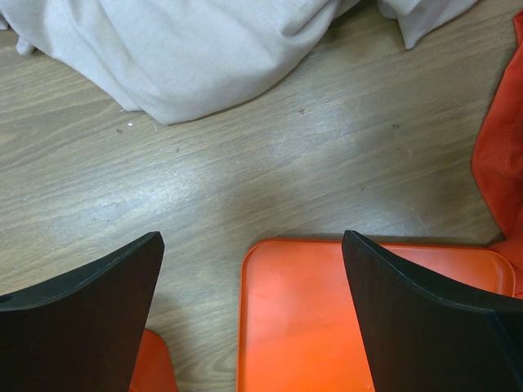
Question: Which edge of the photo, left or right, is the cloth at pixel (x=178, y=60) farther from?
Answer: Right.

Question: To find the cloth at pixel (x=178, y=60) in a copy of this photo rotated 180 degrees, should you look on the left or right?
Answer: Right.

